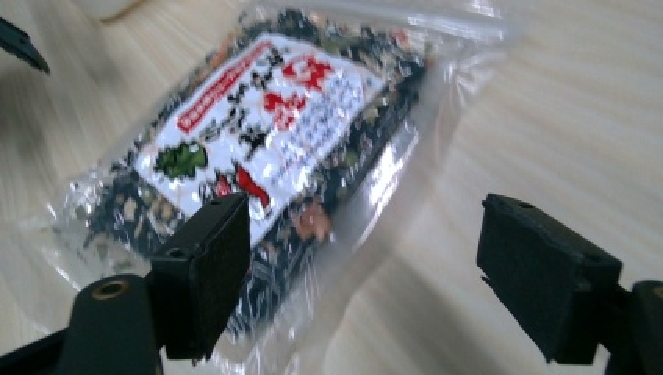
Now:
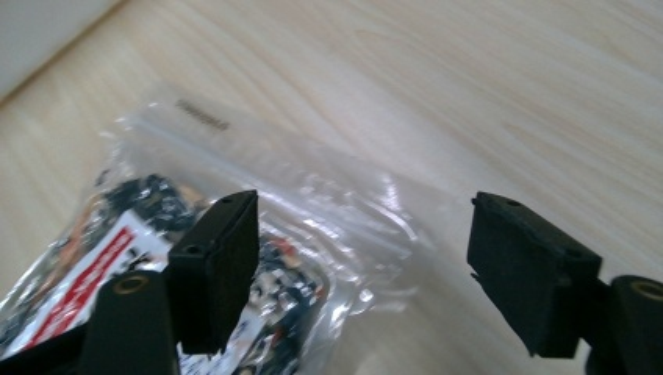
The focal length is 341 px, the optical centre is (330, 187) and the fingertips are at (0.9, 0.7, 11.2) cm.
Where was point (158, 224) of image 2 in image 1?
[293, 34]
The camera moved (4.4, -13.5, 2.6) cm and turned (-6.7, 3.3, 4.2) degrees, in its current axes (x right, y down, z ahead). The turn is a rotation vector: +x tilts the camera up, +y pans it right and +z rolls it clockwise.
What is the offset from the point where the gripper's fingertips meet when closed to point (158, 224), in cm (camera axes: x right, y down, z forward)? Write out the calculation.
In image 1: (293, 34)
Lens distortion: small
With the camera's turn undone = (293, 34) rotated by (6.7, -3.3, -4.2) degrees = (257, -14)
Shift in y = -14 - 224 = -238 px
Pixels from centre = -14 - 187 = -201 px
Depth = (focal length * move down - pixels from centre * move ahead) / shift = (341 * (-13.5) - (-201) * 2.6) / (-238) = (-4603.5 - (-522.6)) / (-238) = -4080.9 / (-238) = 17.1 cm
Right of the camera = (x - centre x) * depth / focal length = (158 - 330) * 17.1 / 341 = -8.6 cm
Down from the camera = (y - centre y) * depth / focal length = (224 - 187) * 17.1 / 341 = 1.9 cm
Offset = (right, down, depth) - fingertips = (-8.6, 1.9, 17.1) - (0.9, 0.7, 11.2) = (-9.5, 1.2, 5.9) cm
If I closed now, would that point be between the fingertips? no
